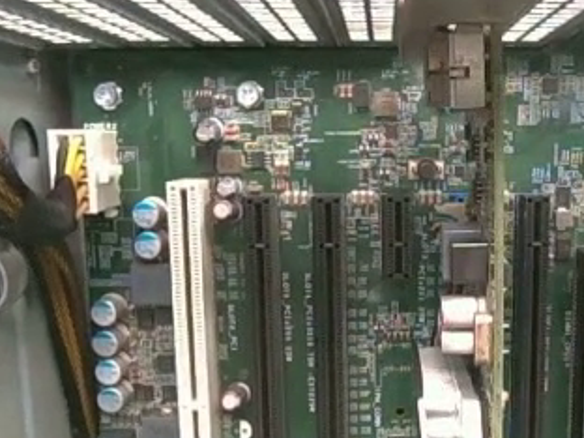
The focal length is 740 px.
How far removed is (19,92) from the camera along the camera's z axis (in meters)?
0.218

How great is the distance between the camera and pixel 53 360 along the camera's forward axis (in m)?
0.231

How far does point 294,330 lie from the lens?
0.232m

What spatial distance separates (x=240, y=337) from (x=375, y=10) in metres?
0.116

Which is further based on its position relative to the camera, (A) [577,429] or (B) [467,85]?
(A) [577,429]

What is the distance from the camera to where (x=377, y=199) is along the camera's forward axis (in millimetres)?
225

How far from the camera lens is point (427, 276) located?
0.225 meters

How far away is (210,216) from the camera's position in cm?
22.9

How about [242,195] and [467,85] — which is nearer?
[467,85]

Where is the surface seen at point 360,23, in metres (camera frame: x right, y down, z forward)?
(0.017, -0.047, 0.180)

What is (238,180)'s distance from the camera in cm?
22.8

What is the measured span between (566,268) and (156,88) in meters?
0.136

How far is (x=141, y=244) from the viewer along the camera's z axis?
0.228m

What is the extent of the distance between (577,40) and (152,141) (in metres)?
0.131

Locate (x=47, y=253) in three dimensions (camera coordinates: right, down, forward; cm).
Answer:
(-6.6, 1.0, 21.3)

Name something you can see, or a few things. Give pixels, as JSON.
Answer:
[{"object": "gpu", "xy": [450, 427]}]

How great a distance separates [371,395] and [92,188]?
4.06 inches
